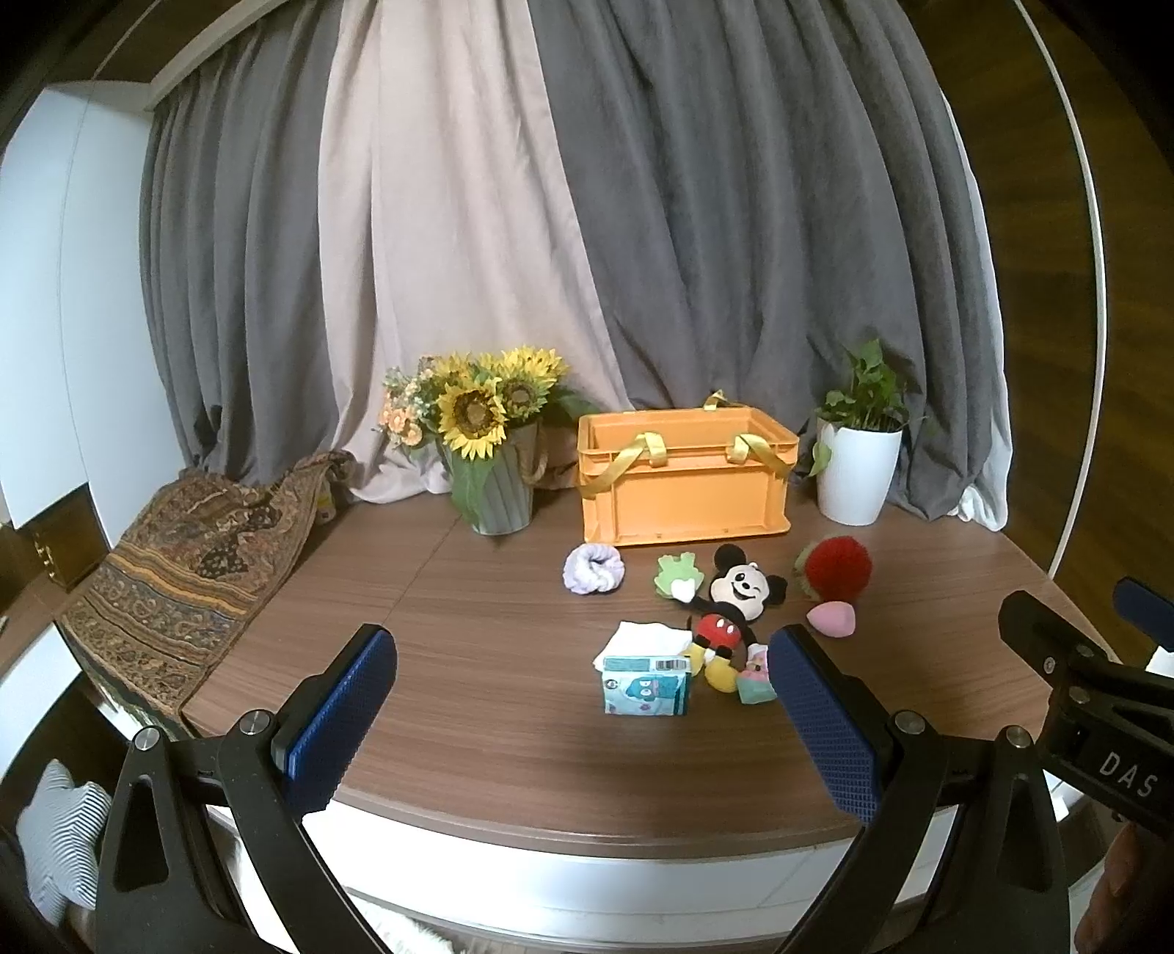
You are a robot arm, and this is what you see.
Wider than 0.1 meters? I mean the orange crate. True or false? True
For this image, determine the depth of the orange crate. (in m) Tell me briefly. Close to 0.56 meters.
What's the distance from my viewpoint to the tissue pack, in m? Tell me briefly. 0.33 meters or so.
